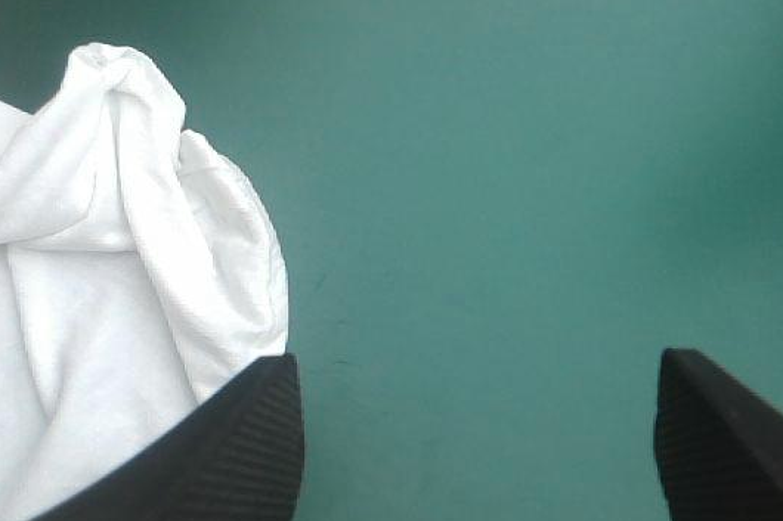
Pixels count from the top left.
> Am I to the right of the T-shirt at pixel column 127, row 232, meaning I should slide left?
yes
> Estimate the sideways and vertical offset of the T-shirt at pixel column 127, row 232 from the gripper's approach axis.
left: 171 mm / down: 67 mm
